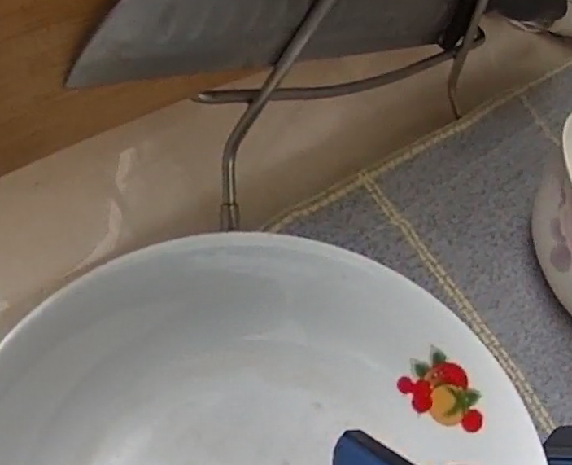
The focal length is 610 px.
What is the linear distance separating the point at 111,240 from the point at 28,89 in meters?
0.079

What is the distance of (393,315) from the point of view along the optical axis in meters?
0.188

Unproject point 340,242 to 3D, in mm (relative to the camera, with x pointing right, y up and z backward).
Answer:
(21, -3, -231)

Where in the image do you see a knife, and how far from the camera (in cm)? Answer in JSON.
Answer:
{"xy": [277, 5], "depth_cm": 16.8}

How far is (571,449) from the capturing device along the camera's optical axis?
0.579ft

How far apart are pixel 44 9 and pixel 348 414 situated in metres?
0.145

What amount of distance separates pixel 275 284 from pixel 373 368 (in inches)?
1.72

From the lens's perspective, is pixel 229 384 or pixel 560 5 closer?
pixel 229 384

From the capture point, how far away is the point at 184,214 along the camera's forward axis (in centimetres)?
21.6

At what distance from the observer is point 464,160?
0.939ft

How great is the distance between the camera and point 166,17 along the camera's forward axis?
0.467 ft

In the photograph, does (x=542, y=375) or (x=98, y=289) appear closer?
(x=98, y=289)

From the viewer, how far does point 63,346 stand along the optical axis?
0.145 m

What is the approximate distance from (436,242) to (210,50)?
0.132 metres

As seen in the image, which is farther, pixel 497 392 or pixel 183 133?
pixel 183 133

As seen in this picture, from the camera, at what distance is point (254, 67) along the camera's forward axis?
7.36 inches

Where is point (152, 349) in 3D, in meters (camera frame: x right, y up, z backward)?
(-0.037, -0.032, -0.163)

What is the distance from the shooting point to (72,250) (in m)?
0.193
